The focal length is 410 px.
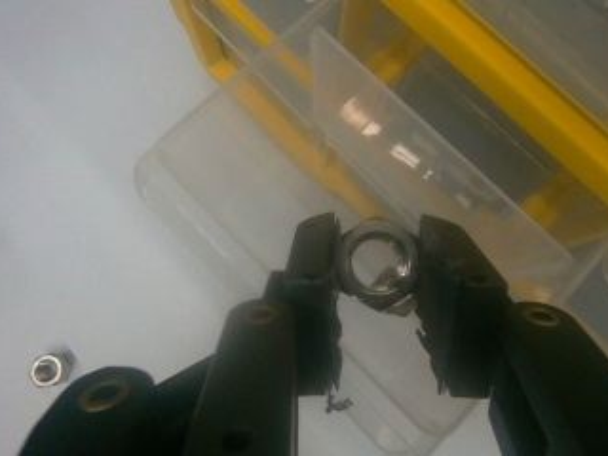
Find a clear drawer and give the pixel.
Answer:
(247, 190)

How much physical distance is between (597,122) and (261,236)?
0.25 metres

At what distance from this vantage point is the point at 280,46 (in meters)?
0.14

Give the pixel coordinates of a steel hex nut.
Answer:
[375, 265]

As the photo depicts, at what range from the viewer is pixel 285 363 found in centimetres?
6.3

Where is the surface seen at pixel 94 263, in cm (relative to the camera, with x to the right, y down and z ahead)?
(-15.8, 2.7, 32.4)

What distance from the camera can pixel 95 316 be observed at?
315 mm

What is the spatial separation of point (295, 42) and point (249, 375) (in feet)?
0.38

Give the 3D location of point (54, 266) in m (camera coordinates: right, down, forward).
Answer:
(-0.187, 0.029, 0.324)

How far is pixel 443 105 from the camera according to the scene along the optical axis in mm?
227

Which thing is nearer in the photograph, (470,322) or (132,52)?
(470,322)

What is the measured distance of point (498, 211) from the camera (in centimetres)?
13.2

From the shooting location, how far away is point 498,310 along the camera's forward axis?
0.07 meters

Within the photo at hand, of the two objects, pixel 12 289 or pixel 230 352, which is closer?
pixel 230 352

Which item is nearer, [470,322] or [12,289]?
[470,322]

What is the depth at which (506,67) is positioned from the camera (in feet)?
0.37

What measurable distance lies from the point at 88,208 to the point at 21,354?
4.49 inches

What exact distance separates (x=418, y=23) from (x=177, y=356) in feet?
0.89

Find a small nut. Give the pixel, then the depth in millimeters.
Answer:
(50, 367), 307 millimeters

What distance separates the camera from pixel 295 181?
33.3 cm
